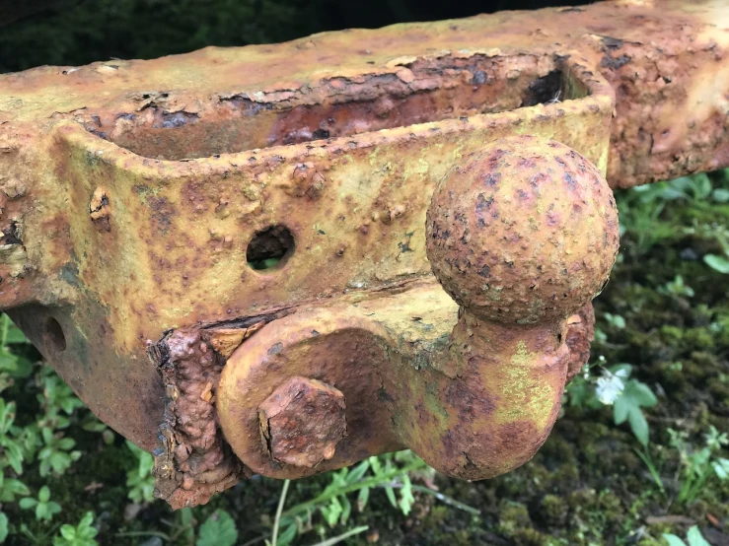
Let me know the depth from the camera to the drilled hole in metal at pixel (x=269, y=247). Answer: ~37.6 cm
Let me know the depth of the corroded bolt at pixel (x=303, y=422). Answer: ~35.9 cm
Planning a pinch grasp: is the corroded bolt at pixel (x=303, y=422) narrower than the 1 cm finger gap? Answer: No
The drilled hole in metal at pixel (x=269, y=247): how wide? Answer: ~1.6 cm
